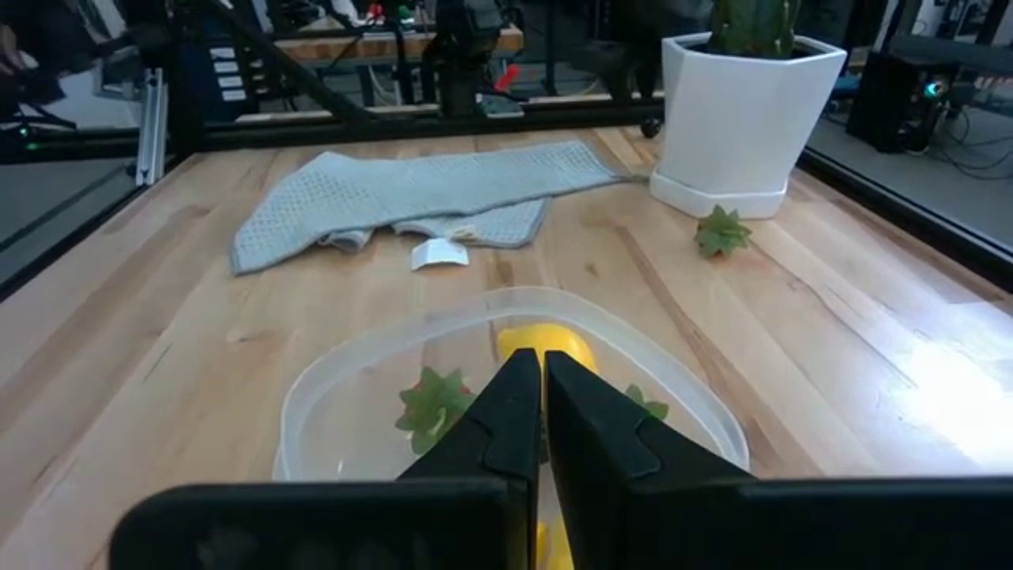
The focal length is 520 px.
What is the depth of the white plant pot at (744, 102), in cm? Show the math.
True size ≈ 11.7 cm
Opposite edges: (666, 119), (809, 132)
Size in pixels = √((809 − 666)² + (132 − 119)²) = 144 px
Distance from the camera = focal length × true size ÷ size in pixels = 520 × 11.7 ÷ 144 = 42.2 cm
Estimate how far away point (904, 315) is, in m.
0.342
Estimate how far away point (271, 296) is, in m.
0.381
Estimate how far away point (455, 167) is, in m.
0.582
